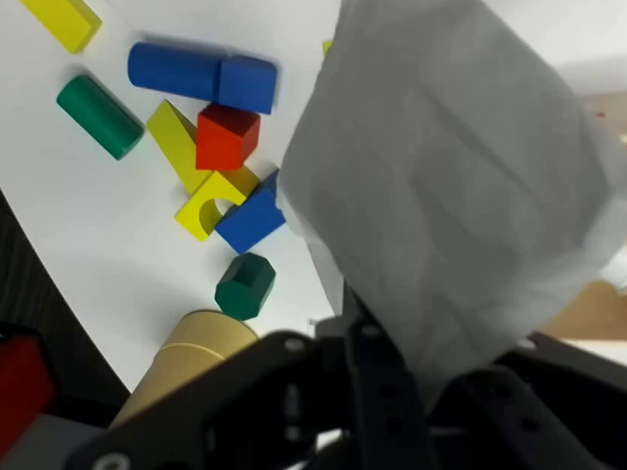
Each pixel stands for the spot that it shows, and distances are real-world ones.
### Based on this photo, what's the distance between the point at [382, 323] and the point at [390, 255]?
It's about 0.6 in.

### The point at [95, 365] or the point at [87, 456], farther from camera?
The farther one is the point at [95, 365].

### From the camera's point of view, which is nearer: the point at [117, 457] or the point at [100, 374]?
The point at [117, 457] is closer to the camera.

### From the camera, how far is the point at [390, 255]?
Around 4.9 in.

